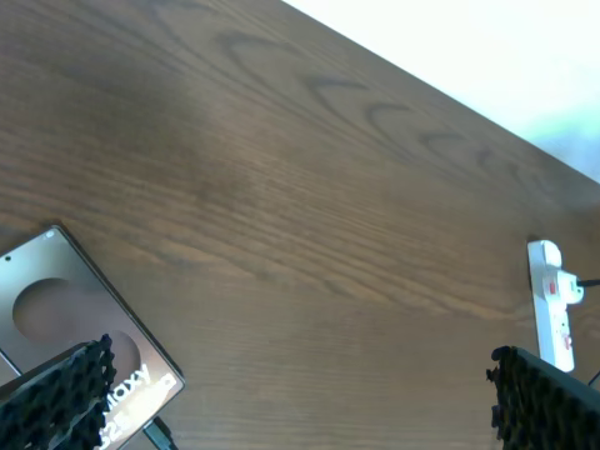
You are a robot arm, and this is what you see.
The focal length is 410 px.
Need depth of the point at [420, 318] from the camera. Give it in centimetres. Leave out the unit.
50.1

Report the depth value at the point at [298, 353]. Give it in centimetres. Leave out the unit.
40.1

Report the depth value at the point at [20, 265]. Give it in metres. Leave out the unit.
0.291

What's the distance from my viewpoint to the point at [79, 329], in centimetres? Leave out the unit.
30.2

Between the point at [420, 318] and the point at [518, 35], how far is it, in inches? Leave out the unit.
15.6

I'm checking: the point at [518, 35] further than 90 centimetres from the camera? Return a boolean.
False

